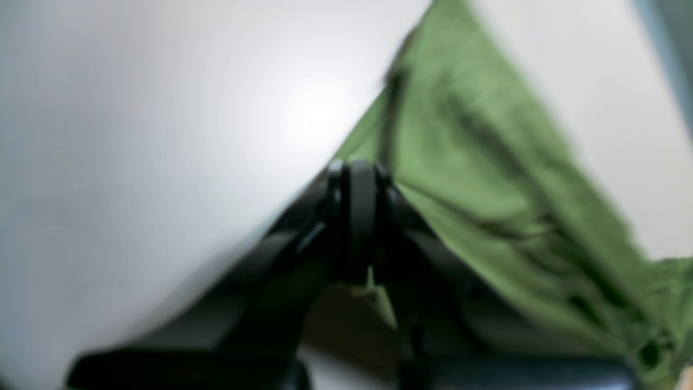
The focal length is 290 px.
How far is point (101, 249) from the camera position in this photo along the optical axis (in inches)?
5.72

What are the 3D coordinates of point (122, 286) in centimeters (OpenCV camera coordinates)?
(-11.7, 4.5, 14.8)

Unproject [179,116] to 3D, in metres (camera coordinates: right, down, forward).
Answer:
(-0.098, -0.046, 0.166)

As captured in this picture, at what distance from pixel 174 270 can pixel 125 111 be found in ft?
0.289

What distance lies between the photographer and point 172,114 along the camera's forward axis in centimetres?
16.5

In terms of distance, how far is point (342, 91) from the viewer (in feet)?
0.702

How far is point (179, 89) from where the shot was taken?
0.168m

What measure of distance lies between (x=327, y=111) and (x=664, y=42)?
61.3 centimetres

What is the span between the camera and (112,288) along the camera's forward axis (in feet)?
0.478

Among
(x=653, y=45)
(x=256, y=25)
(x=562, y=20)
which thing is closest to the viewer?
(x=256, y=25)

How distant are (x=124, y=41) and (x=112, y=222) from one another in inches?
3.87

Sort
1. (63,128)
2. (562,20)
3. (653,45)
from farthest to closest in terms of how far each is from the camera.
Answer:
(653,45) → (562,20) → (63,128)

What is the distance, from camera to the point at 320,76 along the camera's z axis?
20.8cm

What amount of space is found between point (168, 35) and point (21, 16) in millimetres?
63

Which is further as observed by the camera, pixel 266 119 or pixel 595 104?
pixel 595 104

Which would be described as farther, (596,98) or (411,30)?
(596,98)

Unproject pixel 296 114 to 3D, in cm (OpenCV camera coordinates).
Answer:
(-3.8, -5.6, 19.8)

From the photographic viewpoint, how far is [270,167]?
18.7cm

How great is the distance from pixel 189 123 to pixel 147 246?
0.235ft

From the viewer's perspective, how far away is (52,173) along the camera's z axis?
13.9 cm

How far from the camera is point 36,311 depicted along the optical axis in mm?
132

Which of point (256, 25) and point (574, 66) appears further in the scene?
point (574, 66)

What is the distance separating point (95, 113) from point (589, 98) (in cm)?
46.0
